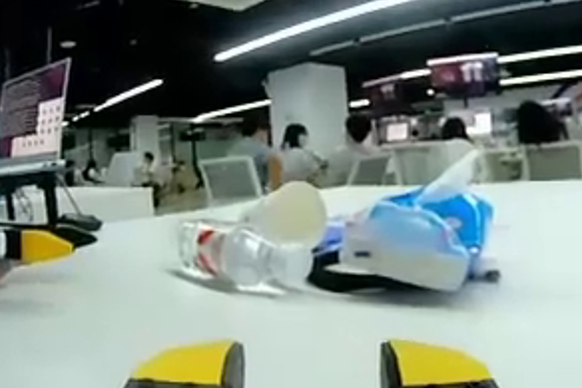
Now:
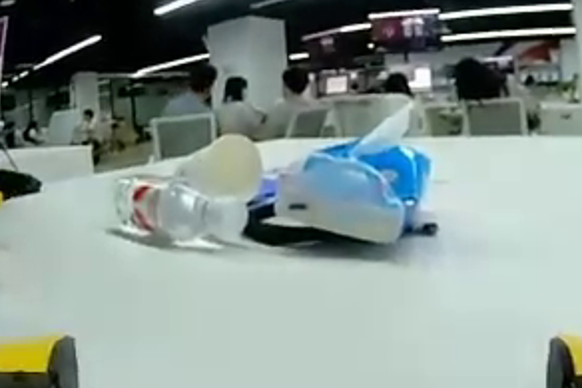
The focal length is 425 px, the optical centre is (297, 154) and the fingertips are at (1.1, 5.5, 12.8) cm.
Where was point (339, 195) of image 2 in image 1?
[404, 243]
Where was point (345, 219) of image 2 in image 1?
[410, 267]
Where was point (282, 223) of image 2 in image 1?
[346, 270]
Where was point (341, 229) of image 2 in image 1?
[405, 277]
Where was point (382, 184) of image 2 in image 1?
[446, 231]
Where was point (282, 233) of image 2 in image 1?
[346, 280]
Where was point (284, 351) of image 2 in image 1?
out of view
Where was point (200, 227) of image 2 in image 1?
[264, 272]
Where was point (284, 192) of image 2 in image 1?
[349, 239]
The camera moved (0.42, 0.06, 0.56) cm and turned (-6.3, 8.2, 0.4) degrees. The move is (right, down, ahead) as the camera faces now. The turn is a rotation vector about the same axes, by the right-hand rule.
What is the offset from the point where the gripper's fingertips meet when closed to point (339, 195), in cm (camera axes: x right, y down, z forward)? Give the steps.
Same point in image 1: (404, 243)
Lens distortion: small
Corrected for the turn = (404, 243) rotated by (6.3, -8.2, -0.4) degrees = (340, 193)
Disparity in y = 193 − 195 = -2 px, too small to triangulate
Depth by eye ≈ 31.3 cm
Right of the camera = (x − centre x) × depth / focal length = (339 − 297) × 31.3 / 425 = 3.1 cm
Down from the camera = (y − centre y) × depth / focal length = (195 − 154) × 31.3 / 425 = 3.0 cm
Offset = (right, down, depth) − fingertips = (3.1, 3.0, 31.3) − (1.1, 5.5, 12.8) = (2.0, -2.5, 18.5) cm
Between the fingers? no
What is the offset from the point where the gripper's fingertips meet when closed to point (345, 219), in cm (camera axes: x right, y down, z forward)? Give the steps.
Same point in image 1: (410, 267)
Lens distortion: small
Corrected for the turn = (410, 267) rotated by (6.3, -8.2, -0.4) degrees = (346, 215)
Disparity in y = 215 − 219 = -4 px, too small to triangulate
Depth by eye ≈ 31.0 cm
Right of the camera = (x − centre x) × depth / focal length = (345 − 297) × 31.0 / 425 = 3.5 cm
Down from the camera = (y − centre y) × depth / focal length = (219 − 154) × 31.0 / 425 = 4.7 cm
Offset = (right, down, depth) − fingertips = (3.5, 4.7, 31.0) − (1.1, 5.5, 12.8) = (2.4, -0.8, 18.2) cm
Between the fingers? no
